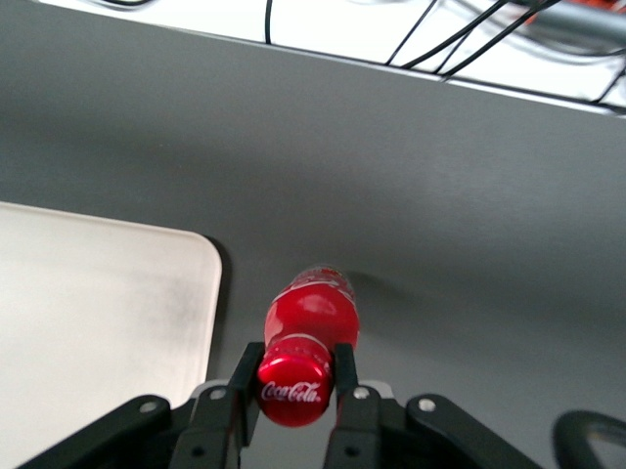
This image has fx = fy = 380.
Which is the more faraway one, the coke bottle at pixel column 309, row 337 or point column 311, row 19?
point column 311, row 19

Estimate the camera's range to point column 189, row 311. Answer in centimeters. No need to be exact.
36 centimeters

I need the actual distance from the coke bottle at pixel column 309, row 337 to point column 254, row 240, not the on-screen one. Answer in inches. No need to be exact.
9 inches

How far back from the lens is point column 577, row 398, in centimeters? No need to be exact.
36 centimeters

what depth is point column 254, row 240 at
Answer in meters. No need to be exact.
0.36 meters

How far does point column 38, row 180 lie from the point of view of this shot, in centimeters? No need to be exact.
36 centimeters

